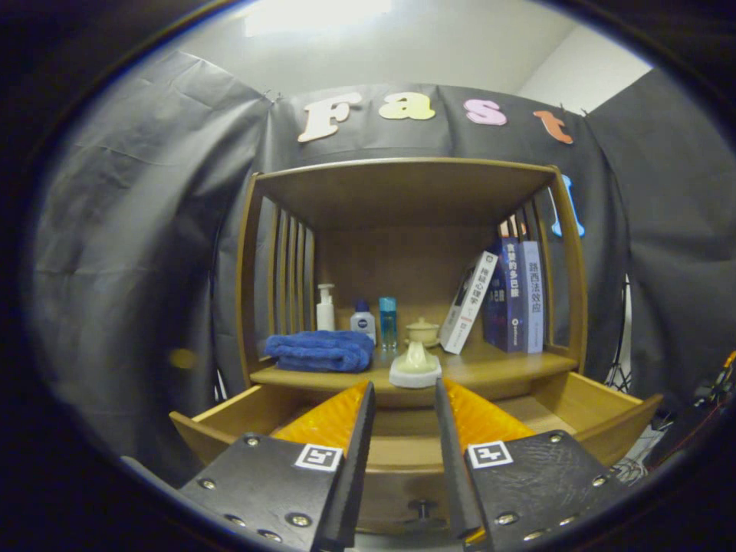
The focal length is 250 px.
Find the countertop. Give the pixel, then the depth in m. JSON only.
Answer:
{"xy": [515, 366], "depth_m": 0.333}

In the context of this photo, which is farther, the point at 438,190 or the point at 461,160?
the point at 438,190

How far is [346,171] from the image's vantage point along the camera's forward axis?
0.403 m

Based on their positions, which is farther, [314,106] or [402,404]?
[314,106]

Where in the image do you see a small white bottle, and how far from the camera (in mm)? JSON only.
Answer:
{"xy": [363, 320], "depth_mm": 610}

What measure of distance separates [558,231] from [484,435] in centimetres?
89.1

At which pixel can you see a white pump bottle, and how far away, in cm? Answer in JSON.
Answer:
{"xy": [325, 308], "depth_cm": 61.6}

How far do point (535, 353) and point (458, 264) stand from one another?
0.360 m

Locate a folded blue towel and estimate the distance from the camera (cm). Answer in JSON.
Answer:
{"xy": [320, 351], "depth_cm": 38.9}

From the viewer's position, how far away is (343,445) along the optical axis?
7.5 cm

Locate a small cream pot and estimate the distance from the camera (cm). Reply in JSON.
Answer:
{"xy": [422, 331], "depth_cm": 54.9}

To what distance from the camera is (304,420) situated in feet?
0.309

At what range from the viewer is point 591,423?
180 millimetres

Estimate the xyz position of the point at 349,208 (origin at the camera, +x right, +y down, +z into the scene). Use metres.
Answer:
(-0.045, -0.179, 0.563)

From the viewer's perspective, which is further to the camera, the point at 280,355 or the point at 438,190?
the point at 438,190

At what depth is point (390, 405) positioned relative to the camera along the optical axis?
16.97 inches

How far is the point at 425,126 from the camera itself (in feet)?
2.645

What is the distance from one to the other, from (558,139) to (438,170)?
3.072ft

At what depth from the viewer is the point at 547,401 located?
0.312 metres

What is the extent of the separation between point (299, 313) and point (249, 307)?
218mm

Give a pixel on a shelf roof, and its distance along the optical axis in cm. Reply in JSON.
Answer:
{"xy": [401, 184], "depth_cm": 44.7}

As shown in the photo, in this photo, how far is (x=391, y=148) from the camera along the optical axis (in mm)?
799

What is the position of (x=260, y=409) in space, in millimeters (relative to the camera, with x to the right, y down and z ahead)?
(-186, 240, 326)
